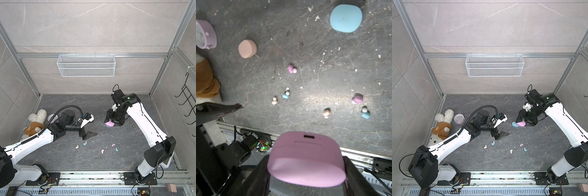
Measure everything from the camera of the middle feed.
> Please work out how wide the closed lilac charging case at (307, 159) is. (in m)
0.053 metres.
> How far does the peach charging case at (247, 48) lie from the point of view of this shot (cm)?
32.8 centimetres.
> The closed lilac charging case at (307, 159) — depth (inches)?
2.8 inches.
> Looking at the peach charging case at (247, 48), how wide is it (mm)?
61 millimetres.
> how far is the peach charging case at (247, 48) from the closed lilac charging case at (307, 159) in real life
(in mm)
357 millimetres.
